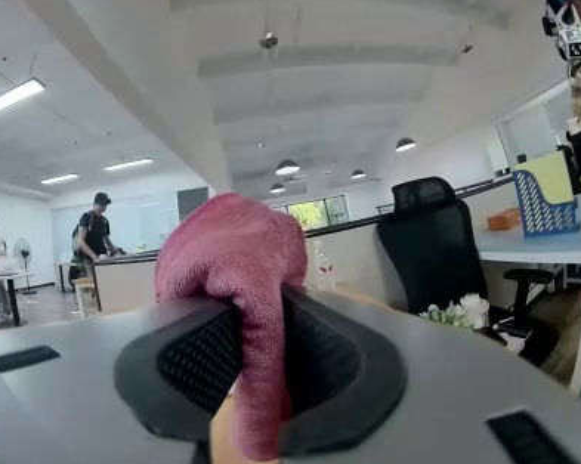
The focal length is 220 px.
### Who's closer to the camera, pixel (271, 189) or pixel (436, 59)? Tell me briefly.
Pixel (436, 59), I think.

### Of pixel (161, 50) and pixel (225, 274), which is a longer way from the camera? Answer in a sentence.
Pixel (161, 50) is more distant.

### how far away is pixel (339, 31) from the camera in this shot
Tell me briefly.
Depth: 250 cm.

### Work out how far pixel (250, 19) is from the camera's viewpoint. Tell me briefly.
Close to 201 cm.

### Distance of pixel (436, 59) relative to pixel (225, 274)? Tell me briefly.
Straight line: 567 cm.

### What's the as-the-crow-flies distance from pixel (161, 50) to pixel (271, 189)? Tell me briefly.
Just about 565 cm.

